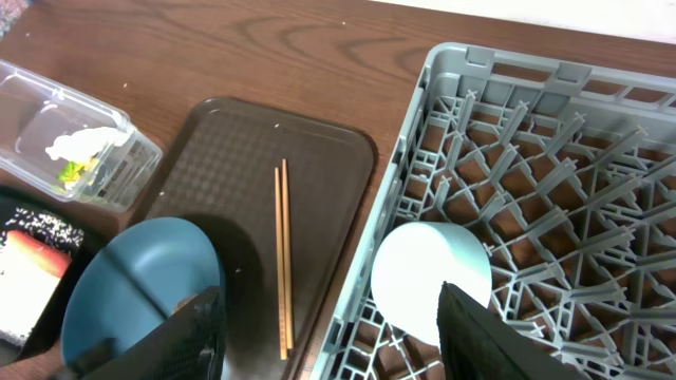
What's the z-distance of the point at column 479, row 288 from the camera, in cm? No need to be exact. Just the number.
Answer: 29
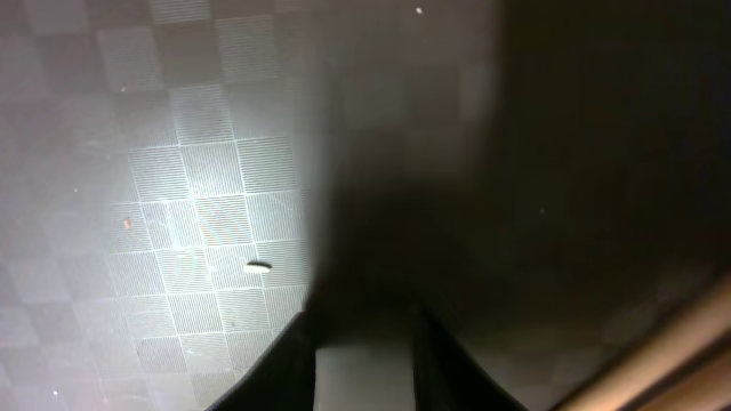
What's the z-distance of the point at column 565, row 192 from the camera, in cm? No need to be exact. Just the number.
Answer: 9
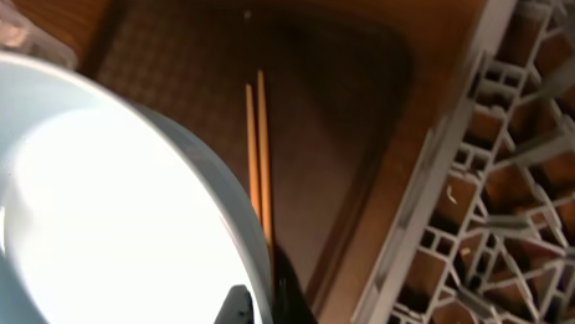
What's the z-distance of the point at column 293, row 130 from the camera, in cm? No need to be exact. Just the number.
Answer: 35
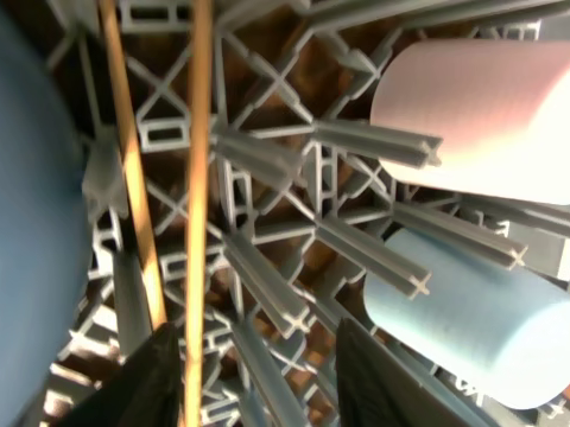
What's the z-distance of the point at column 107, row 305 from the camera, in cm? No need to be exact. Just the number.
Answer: 18
